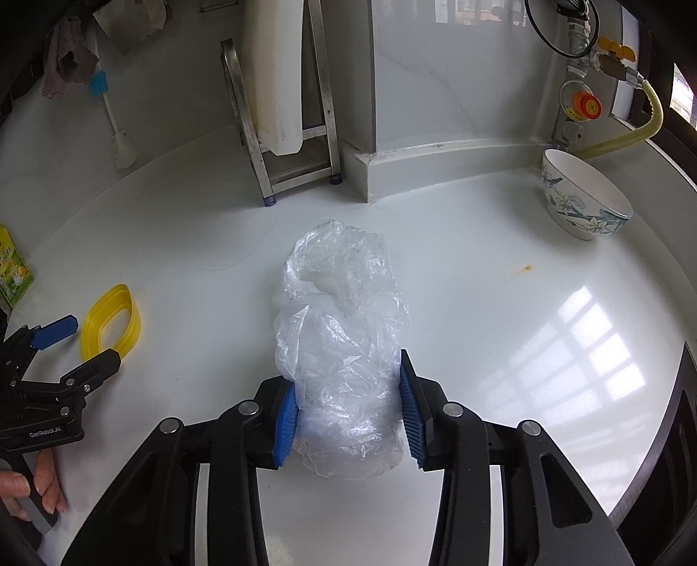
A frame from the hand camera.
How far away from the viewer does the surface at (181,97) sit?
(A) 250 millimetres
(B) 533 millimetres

A

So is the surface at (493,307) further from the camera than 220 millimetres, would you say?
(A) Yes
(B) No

B

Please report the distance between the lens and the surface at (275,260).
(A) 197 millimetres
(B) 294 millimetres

A

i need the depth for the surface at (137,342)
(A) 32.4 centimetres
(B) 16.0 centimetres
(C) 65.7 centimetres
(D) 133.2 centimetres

B

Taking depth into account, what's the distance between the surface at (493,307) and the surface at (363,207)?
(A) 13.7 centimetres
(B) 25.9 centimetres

A

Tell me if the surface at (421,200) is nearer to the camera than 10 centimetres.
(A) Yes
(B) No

B

